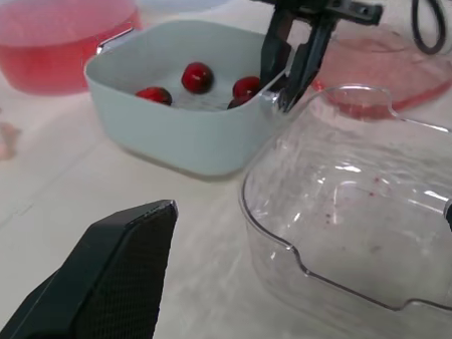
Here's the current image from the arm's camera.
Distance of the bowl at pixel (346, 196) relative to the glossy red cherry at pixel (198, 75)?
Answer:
About 19.2cm, straight-line.
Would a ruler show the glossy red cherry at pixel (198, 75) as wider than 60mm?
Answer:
no
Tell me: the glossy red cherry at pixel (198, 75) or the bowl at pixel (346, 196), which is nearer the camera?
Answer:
The bowl is the nearer one.
